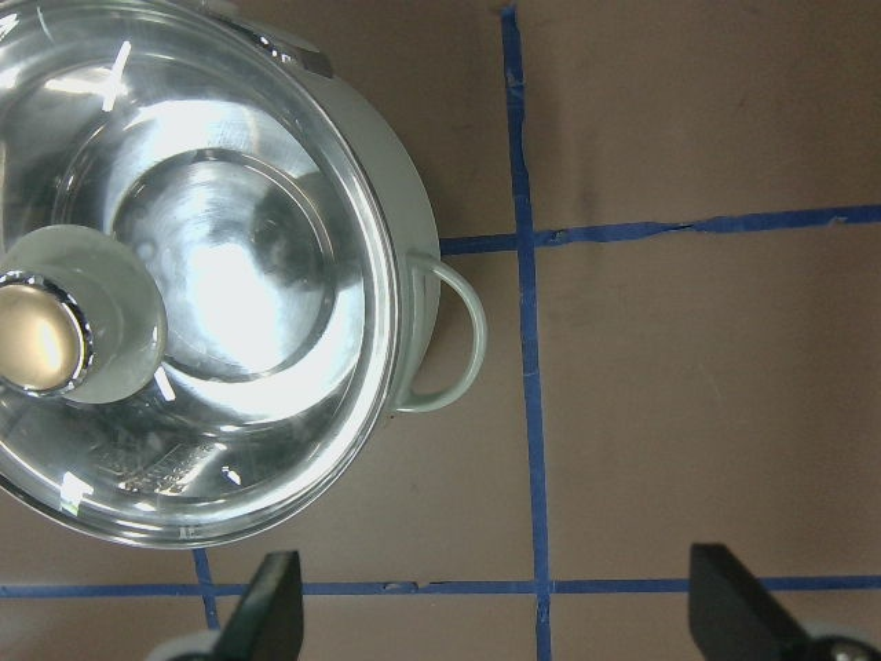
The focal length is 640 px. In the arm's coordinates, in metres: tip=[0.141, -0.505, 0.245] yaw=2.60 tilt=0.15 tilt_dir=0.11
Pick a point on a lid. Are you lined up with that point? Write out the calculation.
Lid: at (154, 131)
Going straight down, the gripper lands at: (509, 353)
Offset right in the image ≈ -0.176 m
Offset up in the image ≈ 0.130 m
Image right, in the arm's axes = (cos(yaw), sin(yaw)) = (cos(2.60), sin(2.60)) = (-0.857, 0.516)
Image up, in the arm's axes = (-sin(yaw), cos(yaw)) = (-0.516, -0.857)
Move = offset right × image right + offset up × image up = -0.176 × (-0.857, 0.516) + 0.130 × (-0.516, -0.857) = (0.084, -0.202) m
New position = tip + move = (0.141, -0.505) + (0.084, -0.202) = (0.225, -0.707) m
Length of the move = √(0.084² + (-0.202)²) = 0.219 m
Lined up (within 0.02 m)? 0.219 ≥ 0.02, so no
